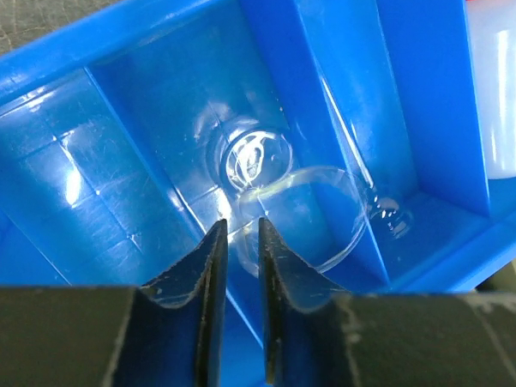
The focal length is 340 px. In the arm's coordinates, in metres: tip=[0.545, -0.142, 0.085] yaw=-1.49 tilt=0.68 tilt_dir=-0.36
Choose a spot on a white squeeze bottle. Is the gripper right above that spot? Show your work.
White squeeze bottle: pixel (495, 87)
Where the gripper would land: (212, 188)
Error right in the picture: about 0.153 m
Error up in the picture: about 0.058 m
Picture right, in the arm's axes = (cos(yaw), sin(yaw)) = (cos(-1.49), sin(-1.49)) = (0.081, -0.997)
Picture up, in the arm's axes = (-sin(yaw), cos(yaw)) = (0.997, 0.081)
Move = error right * picture right + error up * picture up = 0.153 * (0.081, -0.997) + 0.058 * (0.997, 0.081) = (0.070, -0.148) m
New position = tip + move = (0.545, -0.142) + (0.070, -0.148) = (0.615, -0.290) m
Length of the move = sqrt(0.070^2 + (-0.148)^2) = 0.164 m
Lined up (within 0.02 m)? 0.164 >= 0.02, so no
